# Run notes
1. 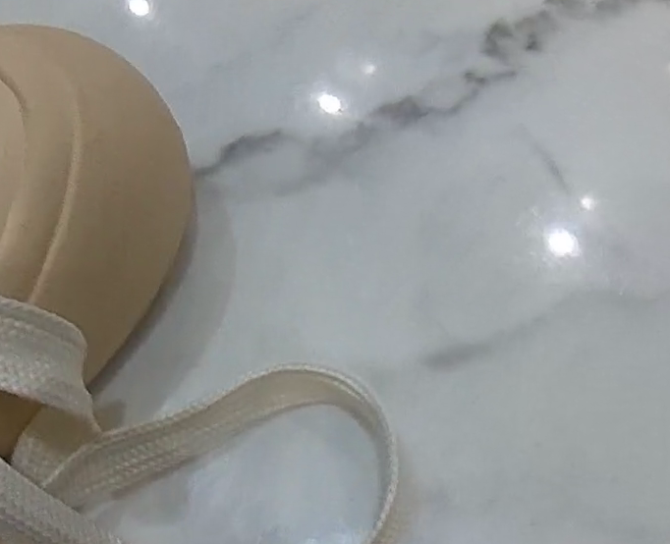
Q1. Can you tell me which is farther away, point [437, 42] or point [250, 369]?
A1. point [437, 42]

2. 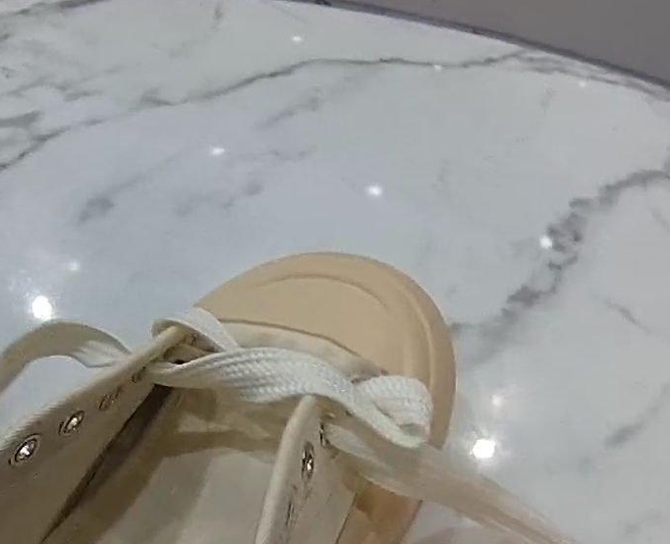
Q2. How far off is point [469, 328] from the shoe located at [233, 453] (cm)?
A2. about 14.5 cm

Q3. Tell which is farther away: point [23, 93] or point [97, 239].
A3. point [23, 93]

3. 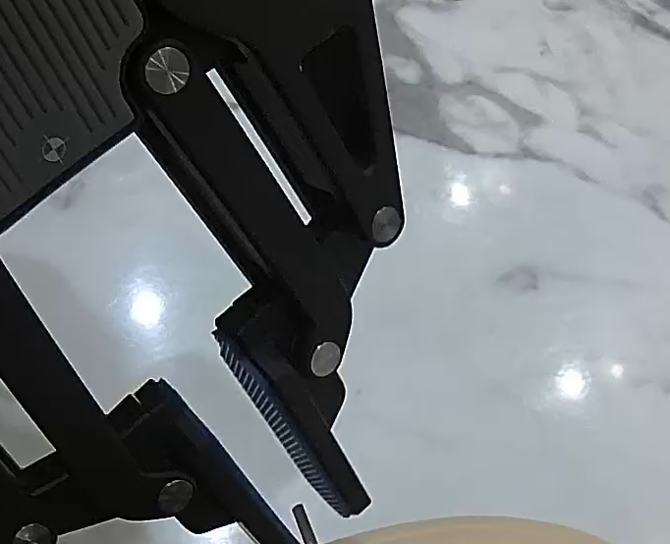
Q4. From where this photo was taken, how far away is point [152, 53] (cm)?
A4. about 10.2 cm

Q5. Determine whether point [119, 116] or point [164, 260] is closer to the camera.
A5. point [119, 116]

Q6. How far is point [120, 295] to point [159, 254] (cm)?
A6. about 2.6 cm

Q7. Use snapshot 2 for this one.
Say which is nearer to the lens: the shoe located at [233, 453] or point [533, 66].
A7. the shoe located at [233, 453]

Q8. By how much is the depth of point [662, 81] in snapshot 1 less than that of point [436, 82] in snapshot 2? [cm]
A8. 23.0 cm

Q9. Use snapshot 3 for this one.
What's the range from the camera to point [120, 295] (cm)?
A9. about 29.7 cm

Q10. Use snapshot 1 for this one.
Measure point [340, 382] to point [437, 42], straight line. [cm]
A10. about 12.3 cm

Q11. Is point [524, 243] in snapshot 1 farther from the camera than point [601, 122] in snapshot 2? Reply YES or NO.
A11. NO

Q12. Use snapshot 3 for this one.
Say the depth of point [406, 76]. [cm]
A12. about 41.1 cm

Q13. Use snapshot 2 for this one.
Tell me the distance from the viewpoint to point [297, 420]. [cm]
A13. about 16.9 cm

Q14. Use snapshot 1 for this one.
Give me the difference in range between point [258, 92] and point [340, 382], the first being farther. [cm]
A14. about 4.2 cm

